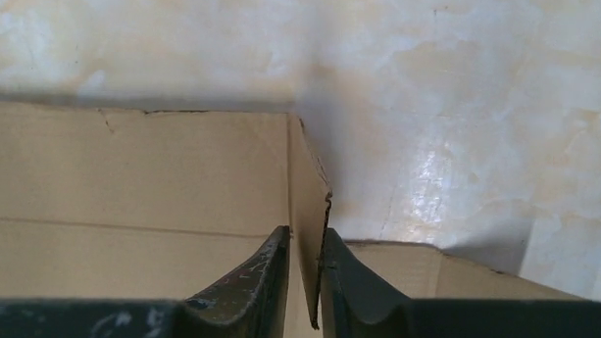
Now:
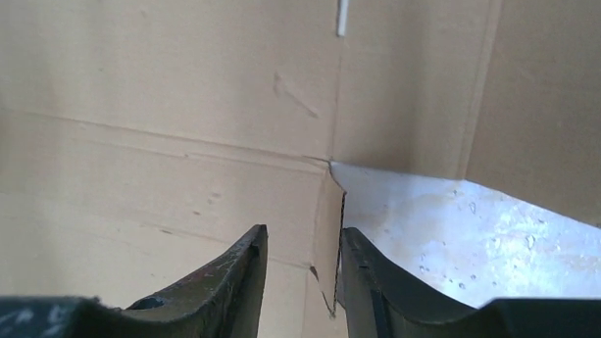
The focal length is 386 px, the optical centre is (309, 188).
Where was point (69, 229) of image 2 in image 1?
out of view
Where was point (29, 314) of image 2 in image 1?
on the gripper
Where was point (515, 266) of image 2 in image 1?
out of view
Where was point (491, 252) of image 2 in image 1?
out of view
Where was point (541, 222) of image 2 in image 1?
out of view
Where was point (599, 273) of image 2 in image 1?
out of view
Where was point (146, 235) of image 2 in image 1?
out of view
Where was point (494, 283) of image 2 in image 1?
out of view
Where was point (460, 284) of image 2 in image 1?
out of view
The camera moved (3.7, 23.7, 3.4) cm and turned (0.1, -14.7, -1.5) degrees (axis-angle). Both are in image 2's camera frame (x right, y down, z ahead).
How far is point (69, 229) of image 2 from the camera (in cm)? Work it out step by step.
In image 1: out of view, so can't triangulate
Depth ~ 27.4 cm
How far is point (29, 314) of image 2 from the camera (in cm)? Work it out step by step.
In image 1: it moves with the camera, so can't triangulate
Depth ~ 3.2 cm
